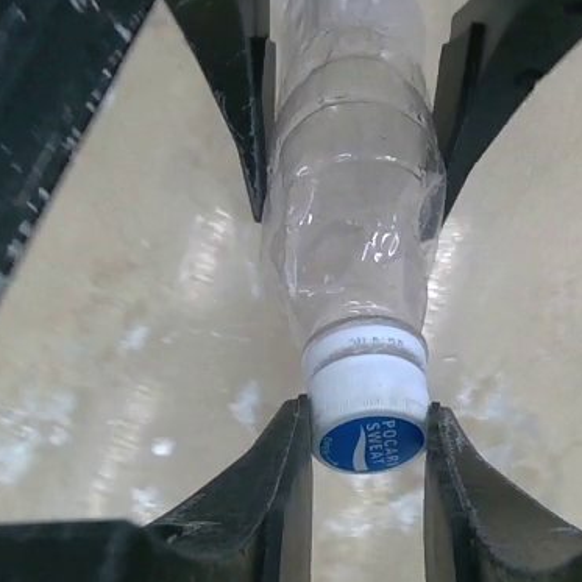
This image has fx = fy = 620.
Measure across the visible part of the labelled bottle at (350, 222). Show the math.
True size ≈ 5.0 cm
Edge pixels: (264, 216), (438, 229)
Size in the image = √((438 - 264)² + (229 - 216)²) = 174 px
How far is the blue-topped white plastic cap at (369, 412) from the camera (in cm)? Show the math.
True size ≈ 2.8 cm
Edge pixels: (364, 354), (376, 472)
Size in the image = √((376 - 364)² + (472 - 354)²) = 119 px
Distance = focal length × true size / size in the image = 620 × 2.8 / 119 = 14.6 cm
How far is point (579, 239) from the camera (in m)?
0.379
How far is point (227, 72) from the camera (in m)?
0.162
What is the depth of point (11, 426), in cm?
30.5
